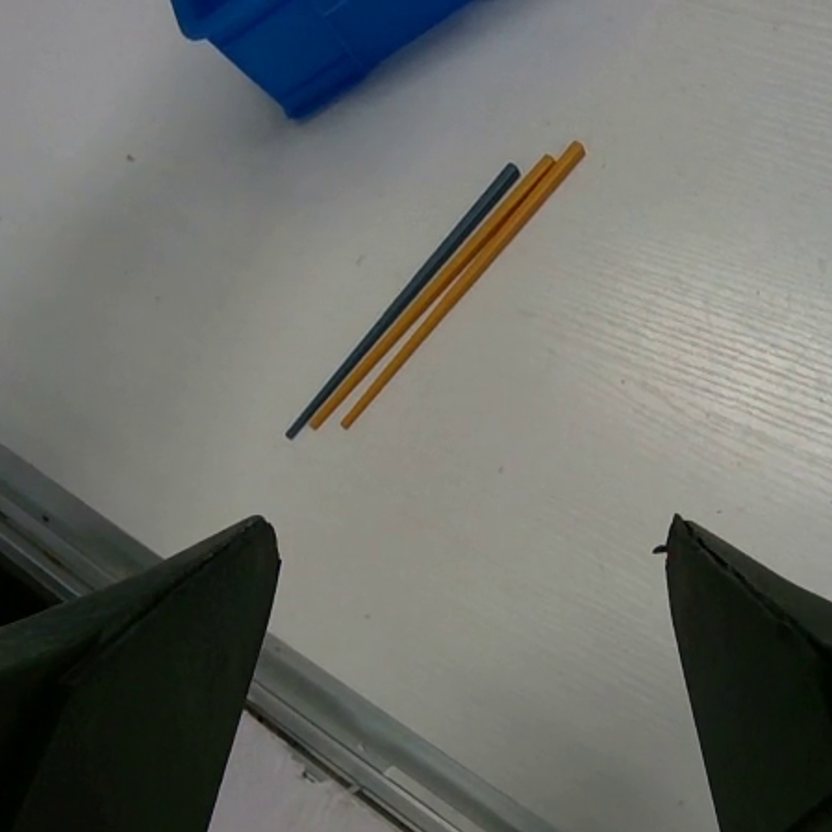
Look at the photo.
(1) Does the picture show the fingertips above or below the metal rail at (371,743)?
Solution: above
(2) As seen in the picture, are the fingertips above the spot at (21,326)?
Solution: no
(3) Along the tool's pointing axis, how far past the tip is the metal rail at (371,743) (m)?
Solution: 0.035 m
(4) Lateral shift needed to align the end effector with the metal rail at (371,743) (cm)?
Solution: 5.9 cm to the left
